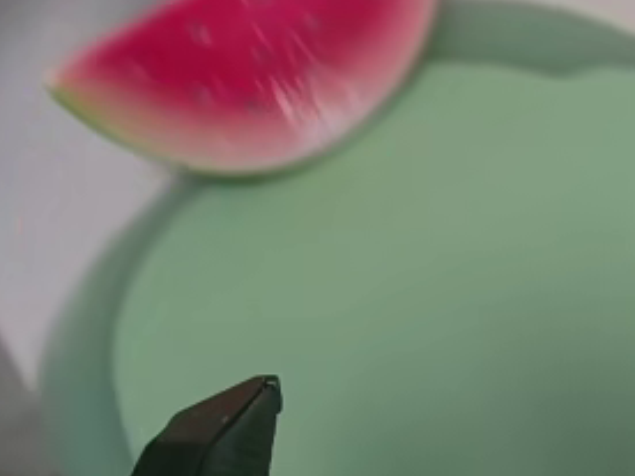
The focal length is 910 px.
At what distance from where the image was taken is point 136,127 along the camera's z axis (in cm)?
27.6

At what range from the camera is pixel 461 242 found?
0.261 m

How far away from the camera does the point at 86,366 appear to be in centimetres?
30.1

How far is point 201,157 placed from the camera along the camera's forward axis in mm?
289

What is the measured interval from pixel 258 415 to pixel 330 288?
0.499 feet

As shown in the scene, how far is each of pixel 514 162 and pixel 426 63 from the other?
2.70 inches

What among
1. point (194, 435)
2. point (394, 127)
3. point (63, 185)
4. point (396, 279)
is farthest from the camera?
point (63, 185)

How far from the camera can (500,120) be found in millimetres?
290

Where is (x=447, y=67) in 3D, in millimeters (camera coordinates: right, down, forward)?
(46, -59, 320)

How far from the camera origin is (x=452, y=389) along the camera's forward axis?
0.227m

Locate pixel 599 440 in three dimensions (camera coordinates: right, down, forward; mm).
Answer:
(64, 46, 198)

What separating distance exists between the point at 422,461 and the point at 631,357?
0.057 m

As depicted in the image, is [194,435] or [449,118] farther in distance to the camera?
[449,118]

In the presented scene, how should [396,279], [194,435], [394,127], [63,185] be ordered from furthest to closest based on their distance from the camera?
[63,185]
[394,127]
[396,279]
[194,435]

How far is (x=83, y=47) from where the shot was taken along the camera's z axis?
0.466 metres

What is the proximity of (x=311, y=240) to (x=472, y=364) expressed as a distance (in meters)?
0.081

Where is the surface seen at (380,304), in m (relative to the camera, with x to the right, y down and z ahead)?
(0.018, 0.019, 0.259)

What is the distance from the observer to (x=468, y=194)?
0.898 ft

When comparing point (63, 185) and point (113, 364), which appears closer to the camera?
point (113, 364)

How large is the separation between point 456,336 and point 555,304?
0.028 metres

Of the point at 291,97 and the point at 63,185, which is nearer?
the point at 291,97

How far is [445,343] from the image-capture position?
23.8 centimetres

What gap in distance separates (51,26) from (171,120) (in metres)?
0.241
